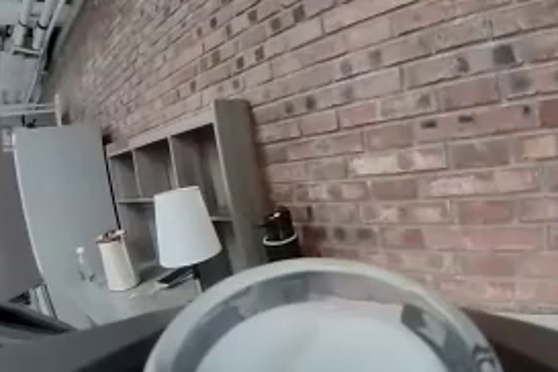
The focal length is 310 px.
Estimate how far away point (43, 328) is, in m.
0.158
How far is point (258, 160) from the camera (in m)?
0.925
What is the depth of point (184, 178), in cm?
97.9
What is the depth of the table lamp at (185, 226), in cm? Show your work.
True size ≈ 18.5 cm
Endpoints: (180, 188), (191, 265)
Size in pixels = √((191 − 180)² + (265 − 188)²) = 78 px
Distance from the camera = focal length × true size ÷ size in pixels = 310 × 18.5 ÷ 78 = 73.5 cm
